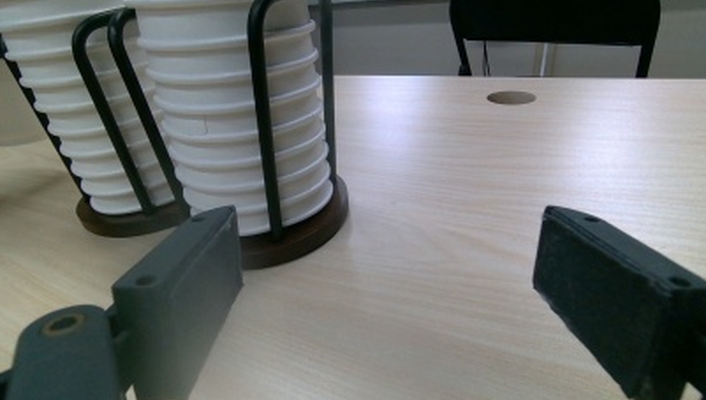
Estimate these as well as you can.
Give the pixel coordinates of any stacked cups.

column 236, row 124

